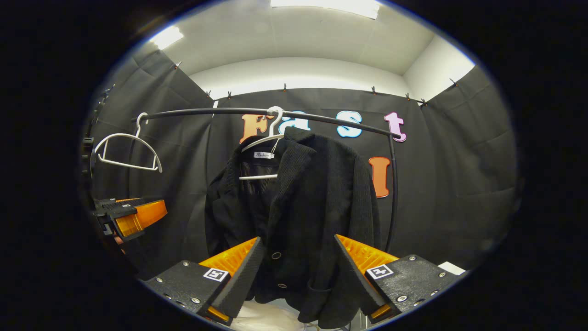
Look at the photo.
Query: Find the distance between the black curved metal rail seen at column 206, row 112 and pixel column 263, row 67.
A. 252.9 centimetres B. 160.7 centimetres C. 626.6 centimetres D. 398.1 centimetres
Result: B
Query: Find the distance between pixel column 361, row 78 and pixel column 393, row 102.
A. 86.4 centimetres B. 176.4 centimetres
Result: A
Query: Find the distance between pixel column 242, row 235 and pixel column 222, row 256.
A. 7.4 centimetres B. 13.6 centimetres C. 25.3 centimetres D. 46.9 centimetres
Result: C
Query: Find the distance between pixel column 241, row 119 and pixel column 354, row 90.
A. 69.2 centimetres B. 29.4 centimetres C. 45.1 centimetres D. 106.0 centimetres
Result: D
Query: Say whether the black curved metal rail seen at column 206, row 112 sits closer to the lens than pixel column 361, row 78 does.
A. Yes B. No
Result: A
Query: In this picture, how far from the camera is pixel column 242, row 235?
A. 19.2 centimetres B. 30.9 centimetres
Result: B
